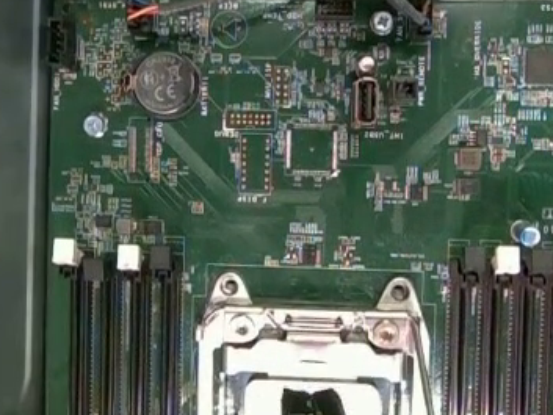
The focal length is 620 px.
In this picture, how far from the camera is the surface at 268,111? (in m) about 0.203 m
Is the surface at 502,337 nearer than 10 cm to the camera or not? no
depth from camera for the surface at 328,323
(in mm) about 202 mm
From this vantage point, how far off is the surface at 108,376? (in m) about 0.211 m
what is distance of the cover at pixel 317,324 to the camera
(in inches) about 8.0 in
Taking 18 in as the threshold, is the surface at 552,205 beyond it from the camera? no
